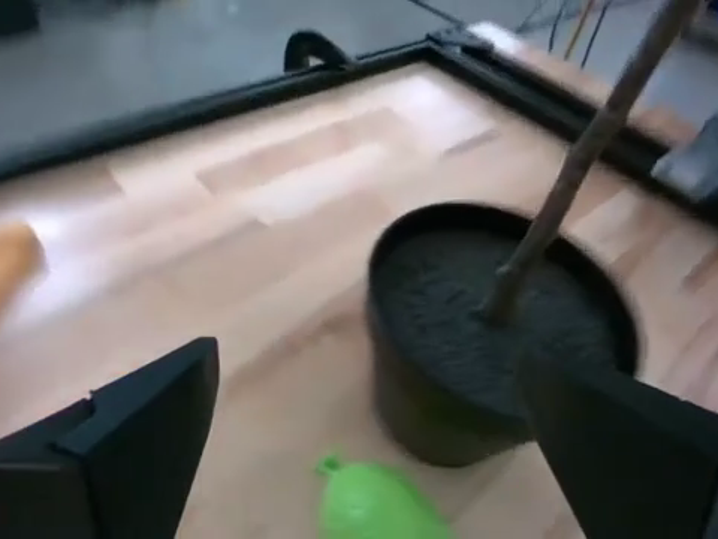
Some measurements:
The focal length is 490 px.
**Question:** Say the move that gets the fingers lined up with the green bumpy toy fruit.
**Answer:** The in-plane displacement between the gripper axis and the green bumpy toy fruit amounts to 1.6 cm right and 14.5 cm down.

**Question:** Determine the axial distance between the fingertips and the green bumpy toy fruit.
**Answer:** The approach depth from the fingertips to the green bumpy toy fruit is about 9.8 cm.

